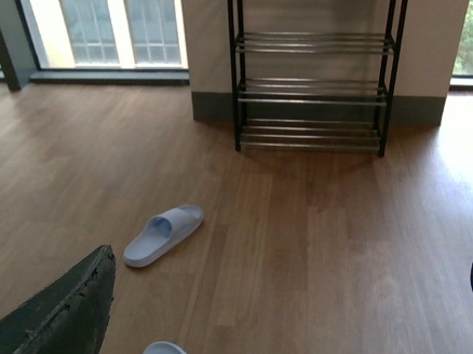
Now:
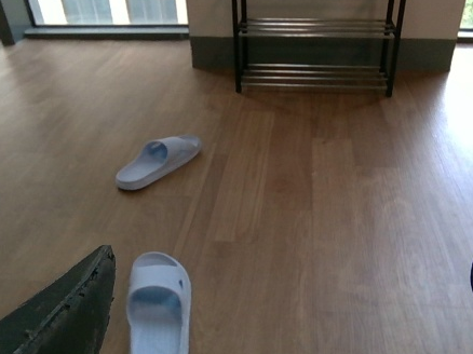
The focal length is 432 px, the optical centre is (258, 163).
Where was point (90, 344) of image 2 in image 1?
on the gripper
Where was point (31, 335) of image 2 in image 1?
on the gripper
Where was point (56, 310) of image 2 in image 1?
on the gripper
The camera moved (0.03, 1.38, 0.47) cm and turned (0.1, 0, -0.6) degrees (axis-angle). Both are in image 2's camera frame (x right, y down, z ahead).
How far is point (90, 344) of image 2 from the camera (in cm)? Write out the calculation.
Match in image 1: it moves with the camera, so can't triangulate
Depth ≈ 8.7 cm
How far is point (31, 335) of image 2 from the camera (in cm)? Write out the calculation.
Match in image 1: it moves with the camera, so can't triangulate
Depth ≈ 6.9 cm
